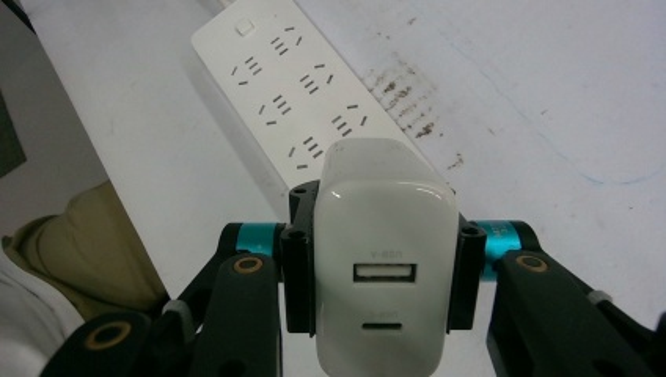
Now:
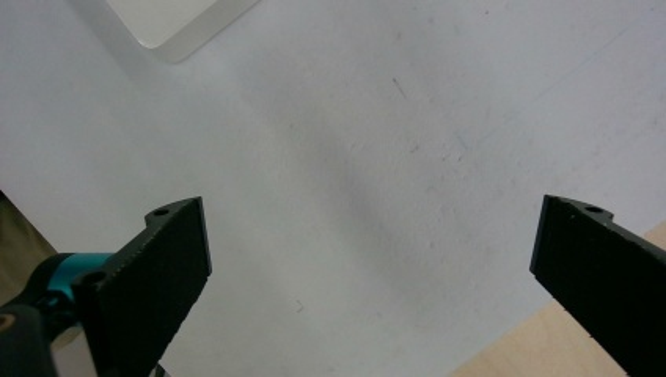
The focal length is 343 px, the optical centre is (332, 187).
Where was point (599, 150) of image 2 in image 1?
out of view
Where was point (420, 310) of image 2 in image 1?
out of view
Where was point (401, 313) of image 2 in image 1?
out of view
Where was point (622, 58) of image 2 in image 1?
out of view
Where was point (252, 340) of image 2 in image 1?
out of view
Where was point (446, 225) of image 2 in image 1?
out of view
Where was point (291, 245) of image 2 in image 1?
out of view
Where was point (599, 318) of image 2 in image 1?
on the gripper
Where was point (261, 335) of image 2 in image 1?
out of view
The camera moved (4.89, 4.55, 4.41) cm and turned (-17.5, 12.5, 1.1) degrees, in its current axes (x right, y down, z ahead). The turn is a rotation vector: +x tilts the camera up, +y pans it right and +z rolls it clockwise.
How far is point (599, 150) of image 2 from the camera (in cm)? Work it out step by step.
In image 1: out of view, so can't triangulate
Estimated depth ~ 22.4 cm
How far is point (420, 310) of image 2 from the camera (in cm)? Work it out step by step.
In image 1: out of view, so can't triangulate
Estimated depth ~ 23.1 cm
